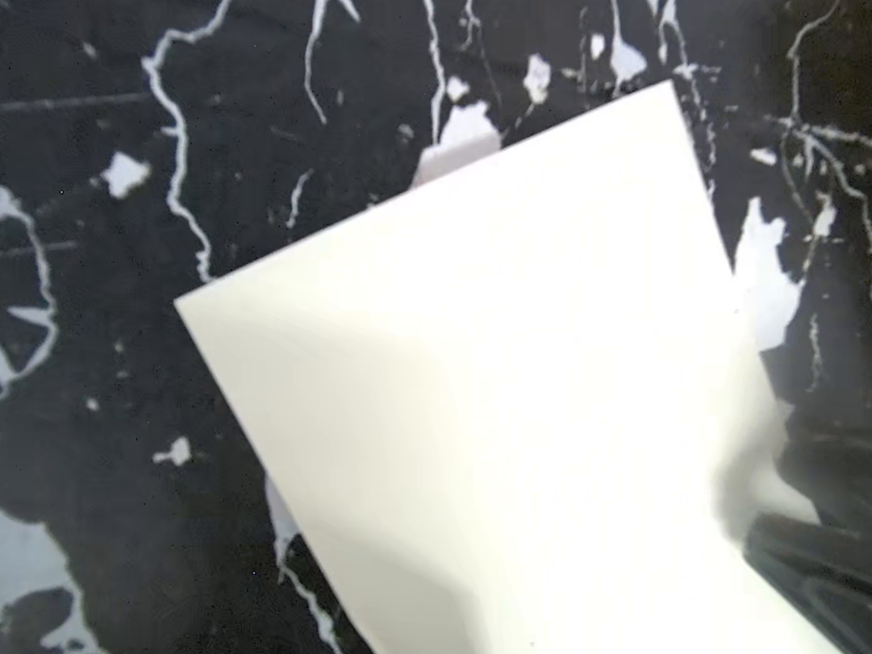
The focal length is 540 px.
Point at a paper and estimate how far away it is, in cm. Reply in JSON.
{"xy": [489, 376], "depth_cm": 10.5}
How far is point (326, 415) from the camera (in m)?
0.097
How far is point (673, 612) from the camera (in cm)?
12.2
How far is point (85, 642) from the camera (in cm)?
8.8
